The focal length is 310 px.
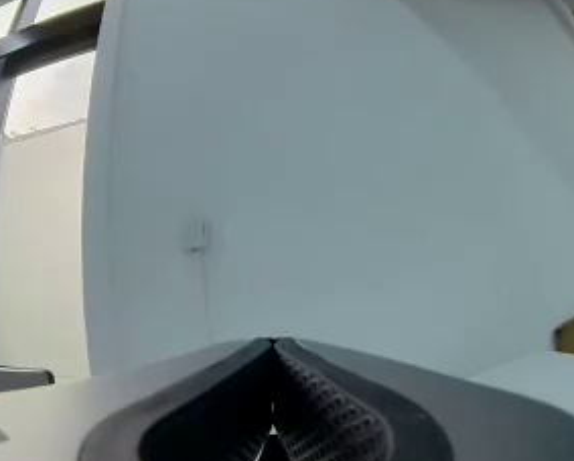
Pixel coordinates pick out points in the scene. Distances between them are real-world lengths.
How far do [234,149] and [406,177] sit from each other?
0.570 meters

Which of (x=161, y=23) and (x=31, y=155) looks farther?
(x=31, y=155)

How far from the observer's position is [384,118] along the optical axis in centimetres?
98.6

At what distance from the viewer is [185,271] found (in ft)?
2.927

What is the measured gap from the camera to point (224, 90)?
1.000 meters

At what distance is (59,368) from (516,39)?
2.595m

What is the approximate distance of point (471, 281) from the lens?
0.894m

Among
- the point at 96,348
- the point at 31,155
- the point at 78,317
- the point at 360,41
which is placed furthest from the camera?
the point at 31,155

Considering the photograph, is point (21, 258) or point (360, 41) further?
point (21, 258)

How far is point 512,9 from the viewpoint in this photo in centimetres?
112.5

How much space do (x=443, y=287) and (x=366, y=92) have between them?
0.700 m

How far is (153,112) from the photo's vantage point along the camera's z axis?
98.2 cm

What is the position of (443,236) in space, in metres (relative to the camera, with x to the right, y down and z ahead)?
(0.492, 0.028, 0.919)

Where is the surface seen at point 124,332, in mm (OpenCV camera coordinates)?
(-488, 321, 856)

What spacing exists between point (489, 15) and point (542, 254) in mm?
1123

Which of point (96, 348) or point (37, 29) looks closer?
point (96, 348)

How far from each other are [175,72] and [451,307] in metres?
1.250

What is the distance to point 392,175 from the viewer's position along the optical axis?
3.118 feet

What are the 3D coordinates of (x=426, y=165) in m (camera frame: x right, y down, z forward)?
(0.469, -0.207, 0.959)

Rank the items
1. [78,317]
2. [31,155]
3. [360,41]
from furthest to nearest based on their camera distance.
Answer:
[31,155]
[78,317]
[360,41]

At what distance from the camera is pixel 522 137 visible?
99.0 cm

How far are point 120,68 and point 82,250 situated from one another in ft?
2.404

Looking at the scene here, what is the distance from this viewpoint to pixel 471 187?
0.948 meters
